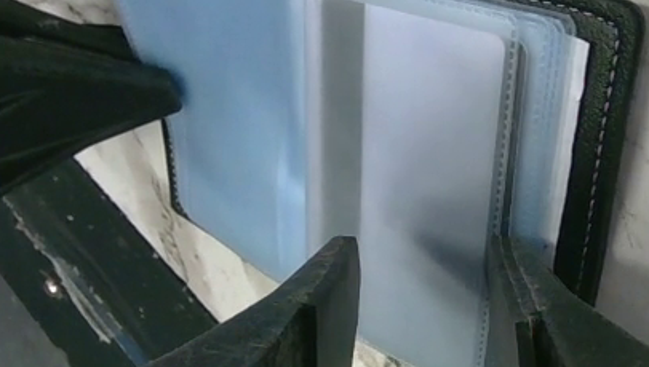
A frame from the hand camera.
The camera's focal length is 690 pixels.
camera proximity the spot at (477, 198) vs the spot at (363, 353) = spot at (477, 198)
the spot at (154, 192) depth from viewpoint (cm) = 27.3
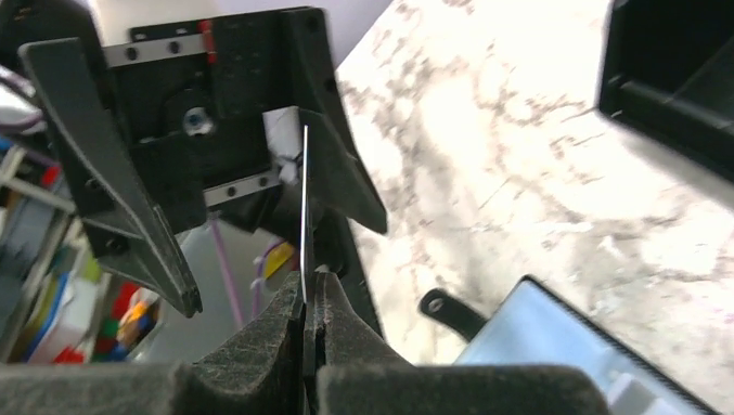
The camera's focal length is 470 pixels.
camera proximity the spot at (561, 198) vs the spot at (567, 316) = spot at (567, 316)
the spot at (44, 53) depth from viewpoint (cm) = 17.3
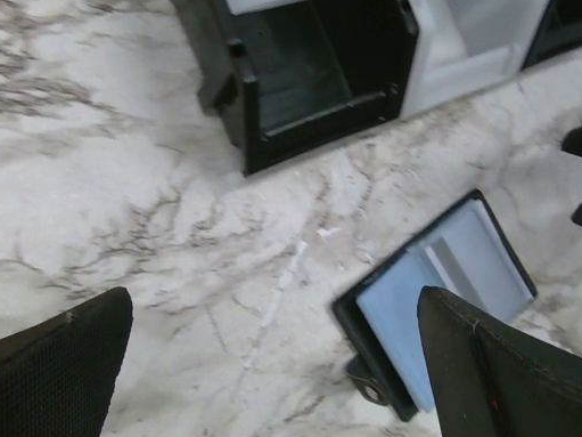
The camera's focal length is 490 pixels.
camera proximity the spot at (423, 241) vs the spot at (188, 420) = spot at (188, 420)
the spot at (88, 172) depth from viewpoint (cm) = 29.1
